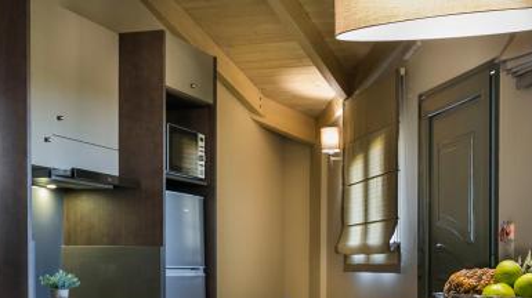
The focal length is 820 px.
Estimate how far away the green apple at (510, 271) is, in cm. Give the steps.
Endpoints: (494, 273), (523, 273)
True span ≈ 7.5 cm
Apparent span = 523 − 494 = 29 px
Distance = focal length × true span / apparent span = 820 × 7.5 / 29 = 212.1 cm
